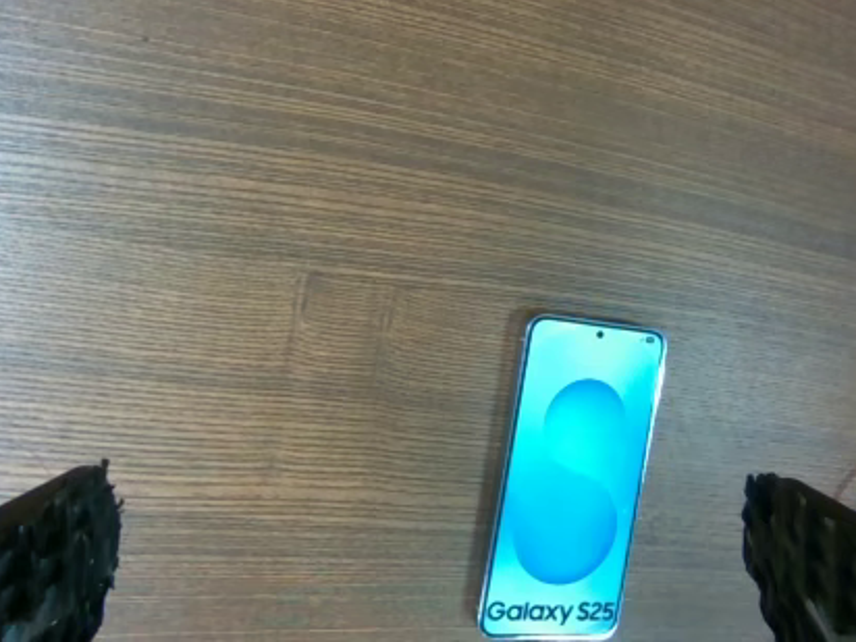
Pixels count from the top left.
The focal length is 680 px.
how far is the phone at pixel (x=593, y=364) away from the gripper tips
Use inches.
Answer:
Looks like 8.6 in.
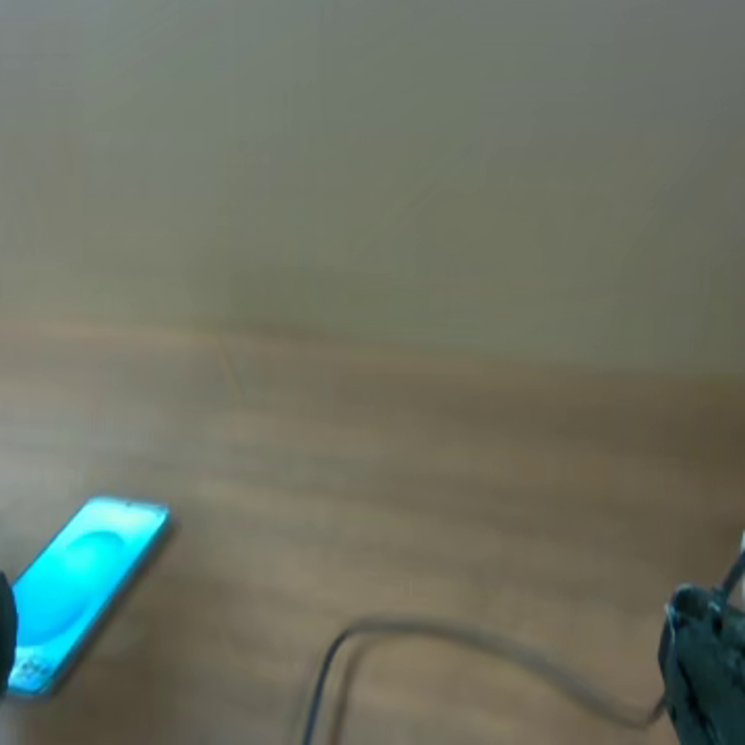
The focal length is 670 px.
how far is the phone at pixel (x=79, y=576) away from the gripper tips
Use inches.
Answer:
Looks like 14.7 in.
